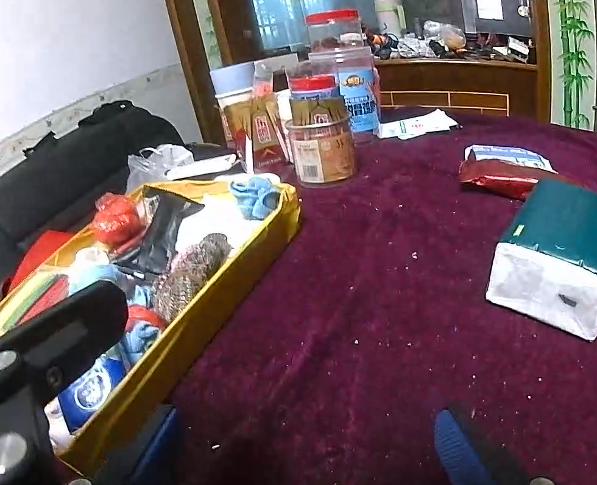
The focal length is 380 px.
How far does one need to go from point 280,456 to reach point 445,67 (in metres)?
1.243

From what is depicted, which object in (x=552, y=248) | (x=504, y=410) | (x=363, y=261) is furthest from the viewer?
(x=363, y=261)

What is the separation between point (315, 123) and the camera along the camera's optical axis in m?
0.431

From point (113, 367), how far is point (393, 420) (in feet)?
0.571

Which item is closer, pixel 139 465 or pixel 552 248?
pixel 139 465

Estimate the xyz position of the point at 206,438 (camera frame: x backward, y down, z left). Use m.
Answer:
(-0.190, 0.111, 0.055)

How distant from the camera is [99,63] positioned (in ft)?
4.595

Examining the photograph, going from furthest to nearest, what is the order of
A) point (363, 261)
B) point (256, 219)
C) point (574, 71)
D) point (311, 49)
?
point (574, 71)
point (311, 49)
point (256, 219)
point (363, 261)

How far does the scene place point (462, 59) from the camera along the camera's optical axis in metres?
1.052

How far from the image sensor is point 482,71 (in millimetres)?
1033

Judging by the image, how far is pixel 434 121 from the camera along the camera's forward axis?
0.611 metres

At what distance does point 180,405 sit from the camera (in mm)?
215

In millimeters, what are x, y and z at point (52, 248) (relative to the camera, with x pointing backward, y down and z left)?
(-859, -13, 666)

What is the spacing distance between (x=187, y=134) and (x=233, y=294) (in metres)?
1.831

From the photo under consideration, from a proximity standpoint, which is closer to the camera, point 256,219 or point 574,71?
point 256,219

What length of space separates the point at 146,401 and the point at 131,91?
1769 mm

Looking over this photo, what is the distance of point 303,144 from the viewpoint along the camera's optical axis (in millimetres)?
446

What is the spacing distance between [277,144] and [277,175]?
48 millimetres

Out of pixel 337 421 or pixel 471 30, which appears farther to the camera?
pixel 471 30

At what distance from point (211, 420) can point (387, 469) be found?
0.355 ft

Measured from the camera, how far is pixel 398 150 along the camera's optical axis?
0.545 metres

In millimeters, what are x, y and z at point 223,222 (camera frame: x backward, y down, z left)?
(-374, -21, 76)

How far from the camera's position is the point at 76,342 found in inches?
2.85
